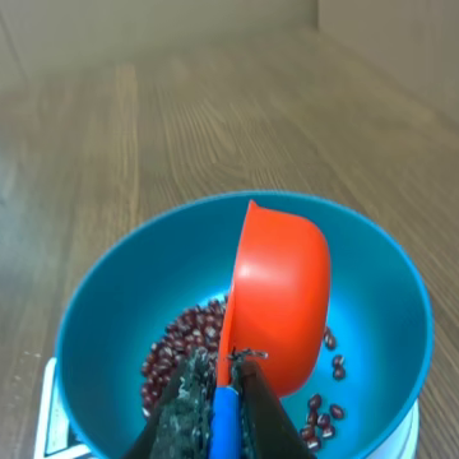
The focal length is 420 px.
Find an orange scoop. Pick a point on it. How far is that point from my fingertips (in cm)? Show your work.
Where the fingertips would meet: pixel (231, 379), depth ≈ 9.5 cm
Orange scoop: pixel (279, 287), depth ≈ 12.2 cm
Ahead = object depth − fingertip depth = 12.2 − 9.5 = 2.7 cm
Right of the fingertips ≈ 1.4 cm
Down from the fingertips ≈ -1.7 cm
Straight-line distance = √(ahead² + right² + down²) = √(2.7² + 1.4² + (-1.7)²) = 3.5 cm
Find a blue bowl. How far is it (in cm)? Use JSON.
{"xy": [166, 268], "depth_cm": 25.6}
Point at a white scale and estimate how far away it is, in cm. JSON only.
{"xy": [52, 435], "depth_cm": 24.4}
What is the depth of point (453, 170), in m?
0.419
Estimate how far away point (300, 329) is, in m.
0.122
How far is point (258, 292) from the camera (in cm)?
12.2
